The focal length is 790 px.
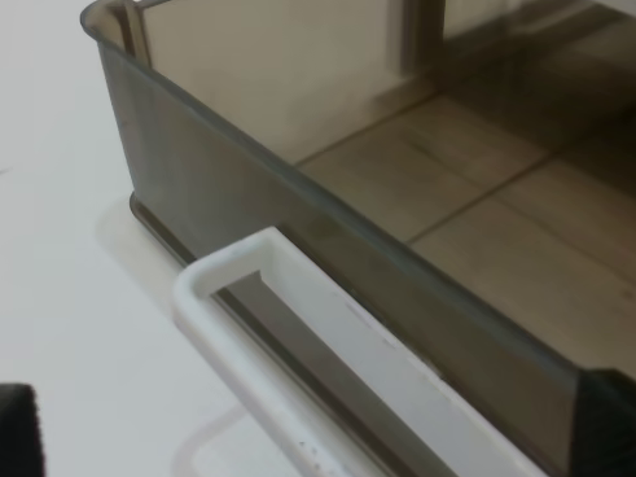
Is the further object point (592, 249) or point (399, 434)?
point (592, 249)

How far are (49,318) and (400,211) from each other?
0.465ft

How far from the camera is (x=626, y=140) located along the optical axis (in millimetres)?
355

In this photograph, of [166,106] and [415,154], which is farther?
[415,154]

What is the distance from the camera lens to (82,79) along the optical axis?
0.41 m

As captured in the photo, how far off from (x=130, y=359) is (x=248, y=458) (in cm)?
5.6

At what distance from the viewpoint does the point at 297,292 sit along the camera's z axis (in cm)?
21.8

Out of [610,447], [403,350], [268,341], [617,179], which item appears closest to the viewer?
[610,447]

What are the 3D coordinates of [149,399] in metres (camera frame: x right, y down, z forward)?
(-0.054, 0.052, 0.255)

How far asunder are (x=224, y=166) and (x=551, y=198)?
0.513 feet

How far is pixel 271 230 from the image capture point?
0.22 m

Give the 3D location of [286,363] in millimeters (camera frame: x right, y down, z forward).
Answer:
(-10, 40, 253)

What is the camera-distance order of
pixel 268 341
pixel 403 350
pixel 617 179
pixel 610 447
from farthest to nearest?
pixel 617 179
pixel 268 341
pixel 403 350
pixel 610 447

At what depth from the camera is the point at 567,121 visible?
1.203ft

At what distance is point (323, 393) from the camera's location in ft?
0.79

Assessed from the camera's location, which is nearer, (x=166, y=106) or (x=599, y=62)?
(x=166, y=106)

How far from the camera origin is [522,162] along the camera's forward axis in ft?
1.13

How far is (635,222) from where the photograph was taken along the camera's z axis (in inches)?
12.34

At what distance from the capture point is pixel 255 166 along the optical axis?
21.1cm

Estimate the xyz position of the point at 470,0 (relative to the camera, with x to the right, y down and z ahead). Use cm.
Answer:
(7.2, -11.2, 37.3)

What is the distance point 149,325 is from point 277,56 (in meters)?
0.12

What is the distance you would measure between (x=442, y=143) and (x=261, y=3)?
10.8cm

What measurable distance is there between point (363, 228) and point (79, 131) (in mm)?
225
